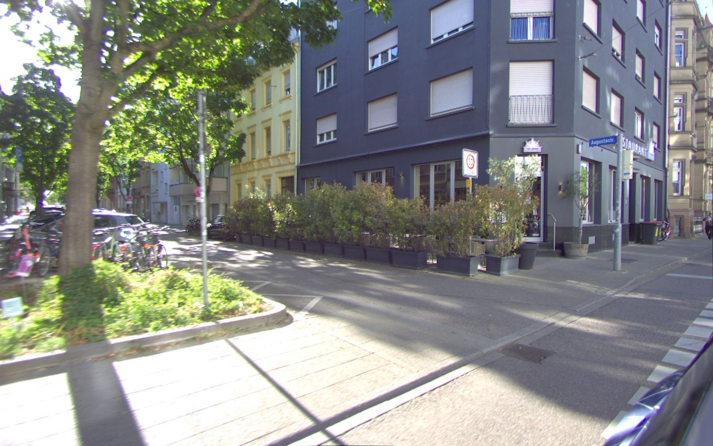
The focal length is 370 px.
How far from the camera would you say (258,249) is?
1512 cm

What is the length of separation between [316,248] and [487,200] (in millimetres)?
6619

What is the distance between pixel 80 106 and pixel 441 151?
37.3 ft

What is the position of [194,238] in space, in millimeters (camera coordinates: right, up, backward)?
(-9318, -1122, -21877)

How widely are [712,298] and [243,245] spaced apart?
50.2ft

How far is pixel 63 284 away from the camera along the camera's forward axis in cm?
523

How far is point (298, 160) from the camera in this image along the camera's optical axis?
21.8 metres

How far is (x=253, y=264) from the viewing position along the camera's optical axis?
431 inches

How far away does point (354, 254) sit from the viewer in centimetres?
1206

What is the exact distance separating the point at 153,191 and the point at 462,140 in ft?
152

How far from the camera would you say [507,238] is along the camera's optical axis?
9.50 m

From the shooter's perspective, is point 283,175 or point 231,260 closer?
point 231,260

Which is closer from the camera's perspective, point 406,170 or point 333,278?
point 333,278

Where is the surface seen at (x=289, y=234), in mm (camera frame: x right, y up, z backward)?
(-2586, -609, -15173)

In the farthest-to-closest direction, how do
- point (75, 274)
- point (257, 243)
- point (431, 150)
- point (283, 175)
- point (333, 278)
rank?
point (283, 175)
point (257, 243)
point (431, 150)
point (333, 278)
point (75, 274)

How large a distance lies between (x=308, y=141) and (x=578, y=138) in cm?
1338

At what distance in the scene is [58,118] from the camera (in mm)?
28259

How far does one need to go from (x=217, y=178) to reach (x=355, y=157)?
15767 millimetres

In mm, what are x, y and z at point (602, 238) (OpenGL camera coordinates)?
(9552, -735, -14038)

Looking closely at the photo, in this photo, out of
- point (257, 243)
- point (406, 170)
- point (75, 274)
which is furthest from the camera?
point (257, 243)

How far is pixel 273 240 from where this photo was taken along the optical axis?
16.2 meters

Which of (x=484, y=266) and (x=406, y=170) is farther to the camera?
(x=406, y=170)

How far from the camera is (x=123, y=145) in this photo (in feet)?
78.2
